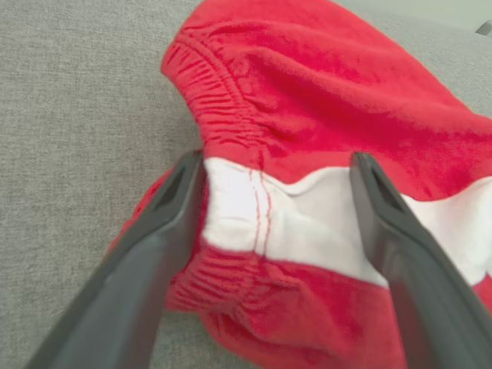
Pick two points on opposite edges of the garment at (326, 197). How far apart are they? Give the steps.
Real span ≈ 12.9 cm
Edges: (220, 343), (423, 67)
Span in pixels = √((423 − 220)² + (343 − 67)²) = 343 px
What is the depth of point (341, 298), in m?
0.10
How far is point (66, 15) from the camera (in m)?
0.20
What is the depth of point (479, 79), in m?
0.38
